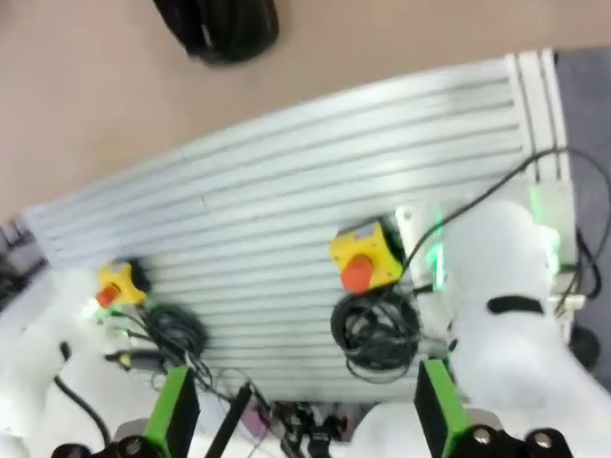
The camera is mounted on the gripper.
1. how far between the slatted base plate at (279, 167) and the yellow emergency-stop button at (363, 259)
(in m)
roughly 0.18 metres
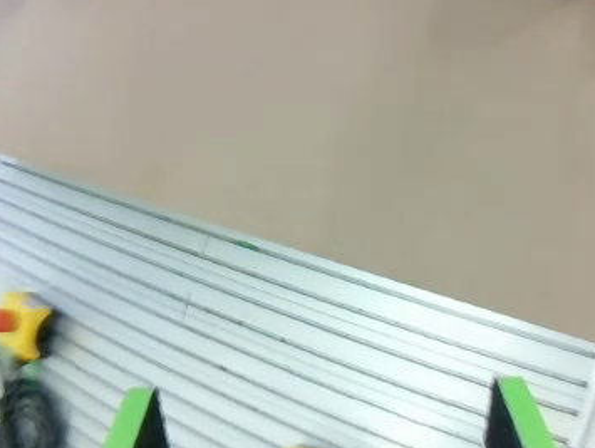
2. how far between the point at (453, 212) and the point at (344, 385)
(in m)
roughly 0.26 metres
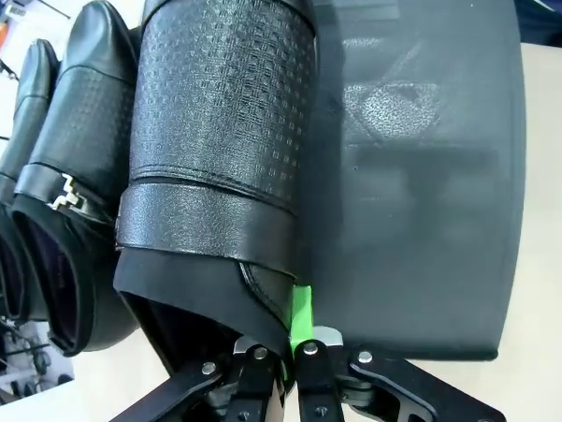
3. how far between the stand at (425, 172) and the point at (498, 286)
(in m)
roughly 0.09 metres
